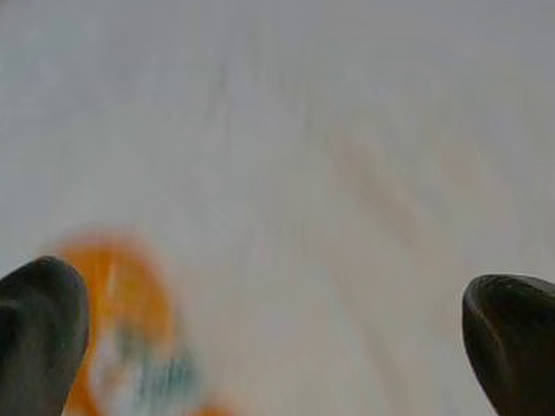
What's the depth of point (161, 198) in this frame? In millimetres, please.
About 305 millimetres.
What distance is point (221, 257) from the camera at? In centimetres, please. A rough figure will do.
About 27 centimetres.
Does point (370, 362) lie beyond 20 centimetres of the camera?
Yes.
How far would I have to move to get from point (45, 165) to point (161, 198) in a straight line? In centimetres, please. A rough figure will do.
About 8 centimetres.
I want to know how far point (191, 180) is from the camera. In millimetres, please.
About 316 millimetres.
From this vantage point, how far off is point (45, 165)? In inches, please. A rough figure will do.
About 13 inches.
